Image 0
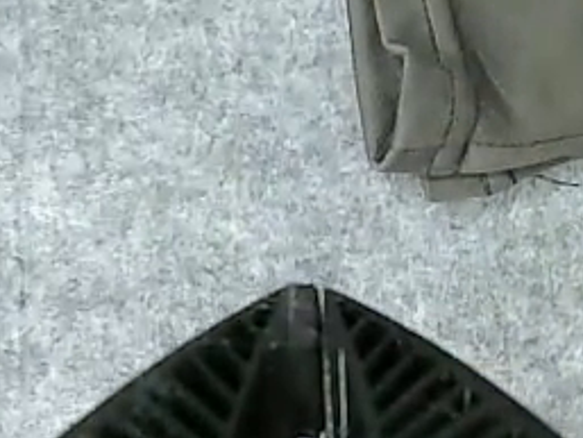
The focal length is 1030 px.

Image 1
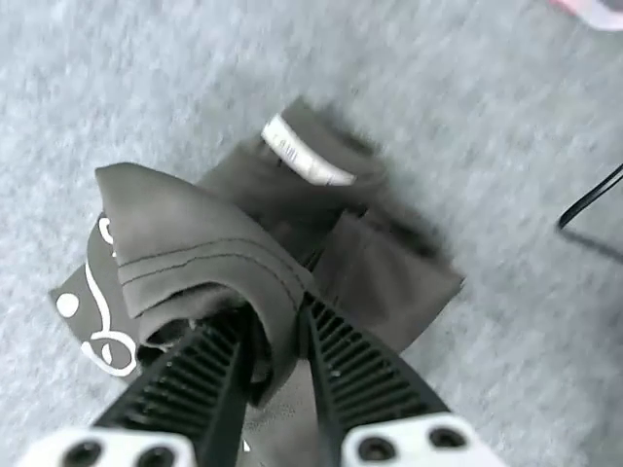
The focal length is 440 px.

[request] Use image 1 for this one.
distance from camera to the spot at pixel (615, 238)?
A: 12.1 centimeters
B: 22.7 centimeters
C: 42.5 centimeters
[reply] B
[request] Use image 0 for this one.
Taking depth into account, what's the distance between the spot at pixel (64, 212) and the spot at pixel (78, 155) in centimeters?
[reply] 1.4 centimeters
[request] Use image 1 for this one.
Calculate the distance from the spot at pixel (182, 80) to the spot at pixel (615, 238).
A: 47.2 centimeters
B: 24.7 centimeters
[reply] B
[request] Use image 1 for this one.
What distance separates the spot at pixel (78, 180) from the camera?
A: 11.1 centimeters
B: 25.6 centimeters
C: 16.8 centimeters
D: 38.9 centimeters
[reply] B
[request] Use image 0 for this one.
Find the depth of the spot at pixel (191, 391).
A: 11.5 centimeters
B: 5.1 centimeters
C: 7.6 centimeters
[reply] A
